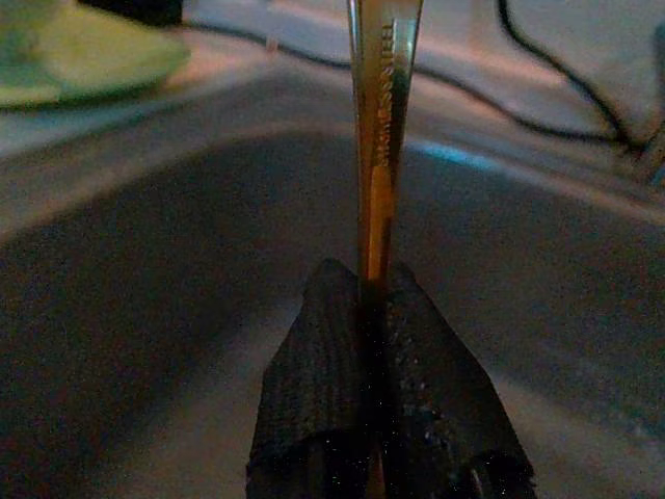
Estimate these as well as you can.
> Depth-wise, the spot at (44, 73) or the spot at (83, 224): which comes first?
the spot at (83, 224)
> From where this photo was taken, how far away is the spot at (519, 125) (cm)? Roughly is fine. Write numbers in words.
thirty centimetres
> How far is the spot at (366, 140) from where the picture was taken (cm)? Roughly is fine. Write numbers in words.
seven centimetres
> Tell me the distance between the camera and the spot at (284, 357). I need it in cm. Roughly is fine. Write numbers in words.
seven centimetres
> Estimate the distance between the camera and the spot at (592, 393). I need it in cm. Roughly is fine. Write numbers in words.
twenty-nine centimetres
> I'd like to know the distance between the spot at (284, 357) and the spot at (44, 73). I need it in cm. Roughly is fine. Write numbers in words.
twenty-three centimetres
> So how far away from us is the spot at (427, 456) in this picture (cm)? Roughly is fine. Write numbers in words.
six centimetres
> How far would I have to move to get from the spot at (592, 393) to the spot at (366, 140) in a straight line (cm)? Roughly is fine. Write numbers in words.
thirty centimetres
